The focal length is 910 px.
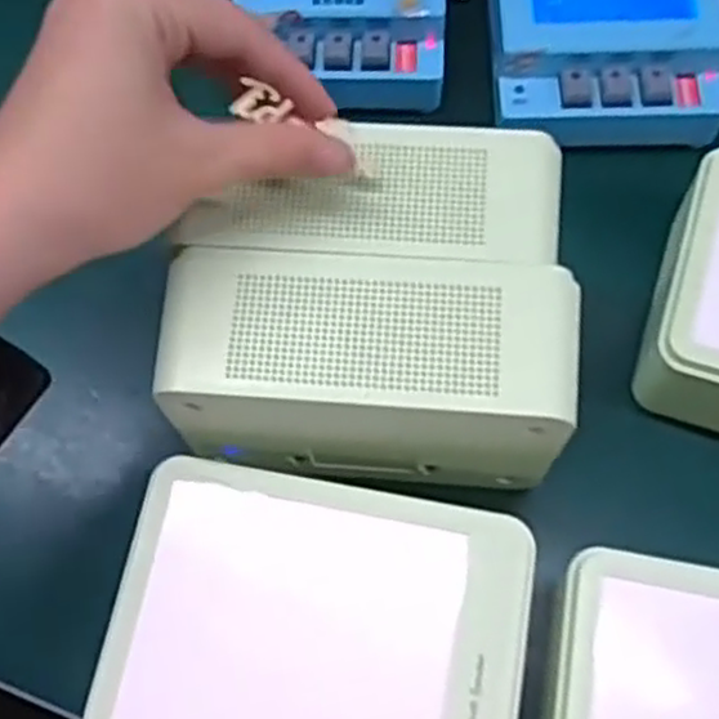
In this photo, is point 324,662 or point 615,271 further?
point 615,271

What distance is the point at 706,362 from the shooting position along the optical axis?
343 millimetres

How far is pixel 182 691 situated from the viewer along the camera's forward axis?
0.308 metres

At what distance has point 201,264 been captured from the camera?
0.311 metres

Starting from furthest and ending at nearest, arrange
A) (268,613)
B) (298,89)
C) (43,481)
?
1. (43,481)
2. (268,613)
3. (298,89)

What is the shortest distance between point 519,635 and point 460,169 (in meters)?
0.161

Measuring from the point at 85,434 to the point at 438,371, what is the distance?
0.181m

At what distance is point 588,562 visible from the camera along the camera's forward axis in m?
0.316

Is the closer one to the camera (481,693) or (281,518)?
(481,693)

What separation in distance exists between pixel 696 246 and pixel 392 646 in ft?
0.634

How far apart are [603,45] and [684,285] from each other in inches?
4.94

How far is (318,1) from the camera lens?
1.394 ft

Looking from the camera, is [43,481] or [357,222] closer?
[357,222]

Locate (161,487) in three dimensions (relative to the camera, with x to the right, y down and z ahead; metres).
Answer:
(-0.073, 0.047, 0.332)

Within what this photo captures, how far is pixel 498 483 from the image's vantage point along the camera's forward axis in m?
0.372

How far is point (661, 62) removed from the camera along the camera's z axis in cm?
41.4

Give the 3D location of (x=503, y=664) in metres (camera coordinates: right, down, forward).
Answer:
(0.047, 0.101, 0.306)

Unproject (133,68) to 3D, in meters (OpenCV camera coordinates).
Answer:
(-0.065, -0.083, 0.256)

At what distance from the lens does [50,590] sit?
38.3cm

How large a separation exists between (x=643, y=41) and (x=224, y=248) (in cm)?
22.6

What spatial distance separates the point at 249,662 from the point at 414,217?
164 millimetres

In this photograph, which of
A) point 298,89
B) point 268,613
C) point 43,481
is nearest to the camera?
point 298,89

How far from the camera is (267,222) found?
315mm
